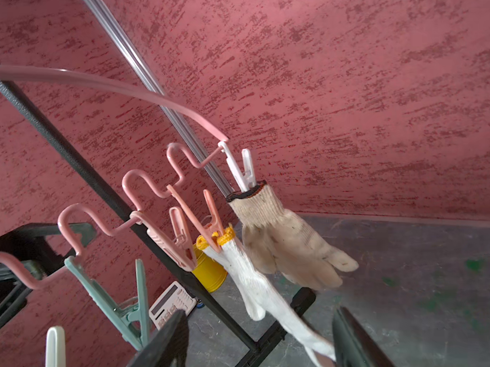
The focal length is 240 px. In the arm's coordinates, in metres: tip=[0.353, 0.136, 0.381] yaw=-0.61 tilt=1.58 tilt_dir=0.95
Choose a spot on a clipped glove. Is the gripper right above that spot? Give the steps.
Clipped glove: pixel (285, 246)
Going straight down, the gripper lands: below the image
Error right in the image: about -0.031 m
Error up in the image: about 0.187 m
Image right, in the arm's axes = (cos(yaw), sin(yaw)) = (cos(-0.61), sin(-0.61)) = (0.820, -0.573)
Image up, in the arm's axes = (-sin(yaw), cos(yaw)) = (0.573, 0.820)
Move = error right * image right + error up * image up = -0.031 * (0.820, -0.573) + 0.187 * (0.573, 0.820) = (0.082, 0.171) m
New position = tip + move = (0.353, 0.136) + (0.082, 0.171) = (0.435, 0.307) m
Length of the move = sqrt(0.082^2 + 0.171^2) = 0.190 m
Lined up (within 0.02 m)? 0.190 >= 0.02, so no
